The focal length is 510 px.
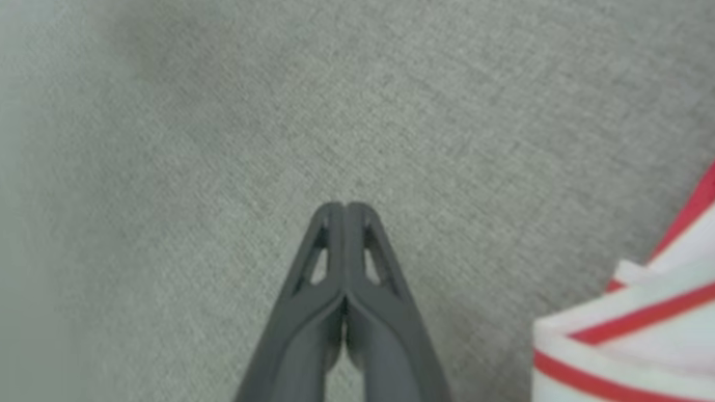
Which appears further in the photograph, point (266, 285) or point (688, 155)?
point (266, 285)

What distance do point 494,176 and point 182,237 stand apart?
4.30 inches

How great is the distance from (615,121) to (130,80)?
7.97 inches

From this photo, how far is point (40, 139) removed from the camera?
9.83 inches

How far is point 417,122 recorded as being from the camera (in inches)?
6.06

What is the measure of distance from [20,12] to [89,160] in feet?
0.590

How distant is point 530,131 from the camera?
13.8 centimetres

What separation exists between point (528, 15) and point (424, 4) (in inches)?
1.42

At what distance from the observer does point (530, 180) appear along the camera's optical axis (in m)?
0.132

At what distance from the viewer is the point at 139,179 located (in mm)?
202

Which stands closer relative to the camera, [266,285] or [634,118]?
[634,118]

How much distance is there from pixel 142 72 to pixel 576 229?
0.197m

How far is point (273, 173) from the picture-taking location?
0.171m

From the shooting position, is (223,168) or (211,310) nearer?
(211,310)

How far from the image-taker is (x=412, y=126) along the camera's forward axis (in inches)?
6.07

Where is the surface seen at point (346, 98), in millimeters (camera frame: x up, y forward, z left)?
(35, 170, 4)

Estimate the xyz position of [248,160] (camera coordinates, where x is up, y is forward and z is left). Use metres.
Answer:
(0.014, 0.178, 0.038)

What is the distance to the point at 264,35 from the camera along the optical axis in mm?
202

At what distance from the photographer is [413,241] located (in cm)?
14.0

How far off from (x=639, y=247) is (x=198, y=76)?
17.3cm

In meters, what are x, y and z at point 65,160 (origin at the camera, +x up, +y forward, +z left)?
(0.019, 0.231, 0.135)

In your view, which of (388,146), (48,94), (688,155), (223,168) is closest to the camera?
(688,155)

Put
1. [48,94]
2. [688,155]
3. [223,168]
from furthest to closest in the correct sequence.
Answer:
1. [48,94]
2. [223,168]
3. [688,155]
